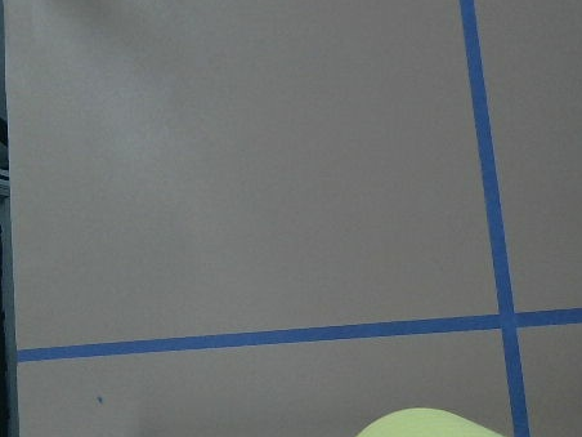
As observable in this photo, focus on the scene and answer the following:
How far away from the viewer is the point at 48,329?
496 mm

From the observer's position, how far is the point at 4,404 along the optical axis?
1311 mm

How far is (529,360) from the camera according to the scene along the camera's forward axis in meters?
0.392

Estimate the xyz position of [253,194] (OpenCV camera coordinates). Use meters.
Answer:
(-0.029, -0.019, 0.462)

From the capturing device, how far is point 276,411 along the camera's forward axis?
435 mm

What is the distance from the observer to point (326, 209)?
444 mm

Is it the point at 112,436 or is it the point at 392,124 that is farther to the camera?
the point at 112,436

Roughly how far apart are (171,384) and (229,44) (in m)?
0.271

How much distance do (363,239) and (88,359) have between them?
9.58 inches

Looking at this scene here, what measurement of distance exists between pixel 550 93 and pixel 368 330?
206mm

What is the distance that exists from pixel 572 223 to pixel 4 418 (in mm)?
1298

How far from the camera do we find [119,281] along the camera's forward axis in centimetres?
48.4

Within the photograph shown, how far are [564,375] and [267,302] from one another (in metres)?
0.210

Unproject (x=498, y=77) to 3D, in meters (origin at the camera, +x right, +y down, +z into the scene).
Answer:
(0.145, -0.098, 0.422)

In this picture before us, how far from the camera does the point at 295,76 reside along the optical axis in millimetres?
464

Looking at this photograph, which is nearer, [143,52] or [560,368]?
[560,368]

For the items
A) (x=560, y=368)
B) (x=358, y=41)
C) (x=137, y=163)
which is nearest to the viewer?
(x=560, y=368)

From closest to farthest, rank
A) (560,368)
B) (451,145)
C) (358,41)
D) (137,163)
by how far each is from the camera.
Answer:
(560,368) < (451,145) < (358,41) < (137,163)

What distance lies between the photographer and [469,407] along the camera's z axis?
0.399 meters

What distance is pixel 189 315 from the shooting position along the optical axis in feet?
1.521

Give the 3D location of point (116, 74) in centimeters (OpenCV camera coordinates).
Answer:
(-14.6, -12.0, 50.9)

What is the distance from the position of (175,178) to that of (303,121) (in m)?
0.112
